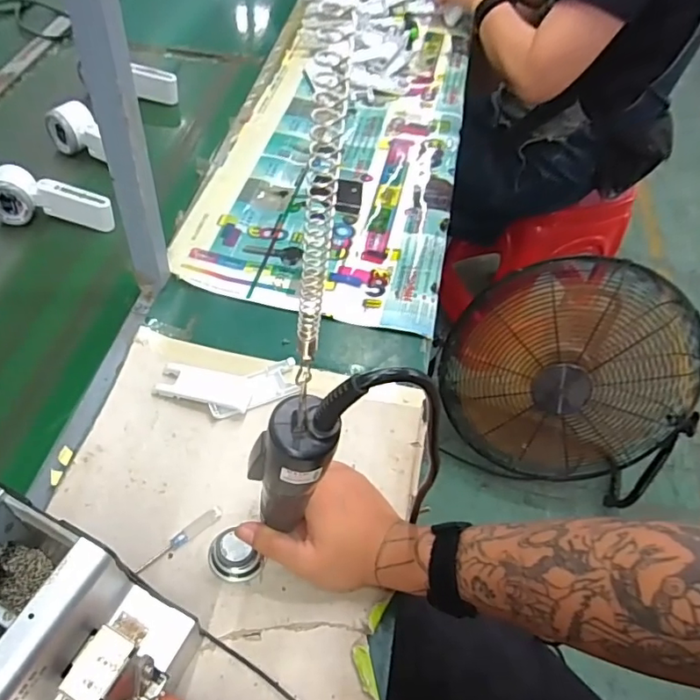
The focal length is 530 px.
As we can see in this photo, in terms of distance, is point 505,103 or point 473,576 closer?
point 473,576

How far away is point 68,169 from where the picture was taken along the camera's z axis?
834 millimetres

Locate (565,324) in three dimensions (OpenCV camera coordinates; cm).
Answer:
(45.6, -4.0, 126.6)

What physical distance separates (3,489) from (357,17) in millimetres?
1137

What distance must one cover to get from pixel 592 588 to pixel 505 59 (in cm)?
105.5

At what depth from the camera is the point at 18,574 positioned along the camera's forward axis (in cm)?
33.0

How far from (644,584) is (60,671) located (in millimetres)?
345

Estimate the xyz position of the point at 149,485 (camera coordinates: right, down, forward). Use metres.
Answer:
(-0.191, 0.128, 0.464)

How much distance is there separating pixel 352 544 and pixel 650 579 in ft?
0.63

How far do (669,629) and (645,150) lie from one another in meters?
1.23

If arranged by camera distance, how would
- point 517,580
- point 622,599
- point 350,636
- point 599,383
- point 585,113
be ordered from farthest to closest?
point 599,383, point 585,113, point 350,636, point 517,580, point 622,599

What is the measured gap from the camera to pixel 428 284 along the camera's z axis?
0.70 meters

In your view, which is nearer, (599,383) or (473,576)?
(473,576)

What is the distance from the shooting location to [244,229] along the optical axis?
740 millimetres

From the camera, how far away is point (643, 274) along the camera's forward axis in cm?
121.7

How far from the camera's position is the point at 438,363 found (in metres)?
1.34

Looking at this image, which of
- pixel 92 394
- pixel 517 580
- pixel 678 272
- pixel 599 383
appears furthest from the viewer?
pixel 678 272

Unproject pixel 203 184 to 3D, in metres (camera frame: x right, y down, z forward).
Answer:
(-0.223, -0.239, 0.808)

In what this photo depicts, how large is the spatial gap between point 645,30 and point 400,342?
2.836 ft

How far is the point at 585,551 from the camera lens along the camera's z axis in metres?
0.33

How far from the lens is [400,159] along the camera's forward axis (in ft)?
2.90

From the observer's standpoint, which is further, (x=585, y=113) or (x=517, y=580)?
(x=585, y=113)

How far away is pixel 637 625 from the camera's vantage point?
11.57 inches
